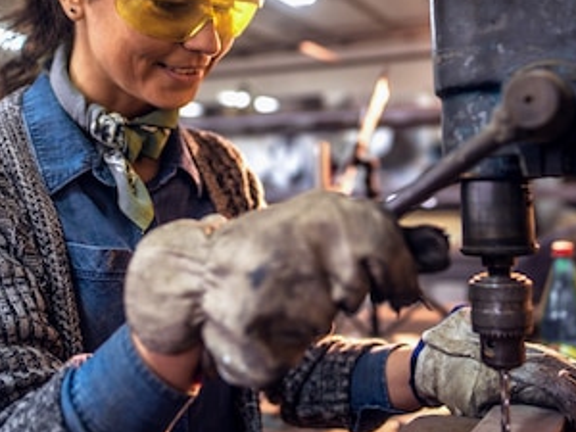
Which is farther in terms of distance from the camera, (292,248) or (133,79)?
(133,79)

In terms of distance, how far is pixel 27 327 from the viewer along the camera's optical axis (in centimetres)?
91

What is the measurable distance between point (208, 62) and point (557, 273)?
1.25 metres

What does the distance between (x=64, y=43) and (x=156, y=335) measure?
0.76 m

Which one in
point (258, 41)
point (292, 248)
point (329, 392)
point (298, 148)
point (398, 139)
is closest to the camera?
point (292, 248)

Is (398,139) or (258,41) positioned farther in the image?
(258,41)

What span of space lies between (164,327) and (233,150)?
0.81 meters

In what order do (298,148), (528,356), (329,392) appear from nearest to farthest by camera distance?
1. (528,356)
2. (329,392)
3. (298,148)

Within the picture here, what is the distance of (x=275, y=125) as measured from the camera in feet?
10.0

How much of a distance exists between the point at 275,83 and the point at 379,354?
12.4m

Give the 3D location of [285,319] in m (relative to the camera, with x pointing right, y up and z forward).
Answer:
(0.00, -0.09, 0.65)

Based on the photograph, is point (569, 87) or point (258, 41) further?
point (258, 41)

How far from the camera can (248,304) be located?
64 centimetres

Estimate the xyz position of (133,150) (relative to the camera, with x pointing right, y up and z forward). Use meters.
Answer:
(-0.27, 0.11, 1.22)

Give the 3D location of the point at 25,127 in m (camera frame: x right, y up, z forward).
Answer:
(-0.43, 0.15, 1.16)

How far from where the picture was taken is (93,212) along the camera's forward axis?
115 centimetres

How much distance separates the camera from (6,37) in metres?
1.44

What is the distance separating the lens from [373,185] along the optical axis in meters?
2.31

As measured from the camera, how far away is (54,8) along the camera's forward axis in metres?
1.28

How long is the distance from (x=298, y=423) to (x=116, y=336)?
0.62 meters

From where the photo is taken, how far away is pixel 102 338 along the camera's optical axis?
1.12 metres

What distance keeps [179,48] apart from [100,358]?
1.71 ft

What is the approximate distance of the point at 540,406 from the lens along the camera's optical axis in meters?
0.98
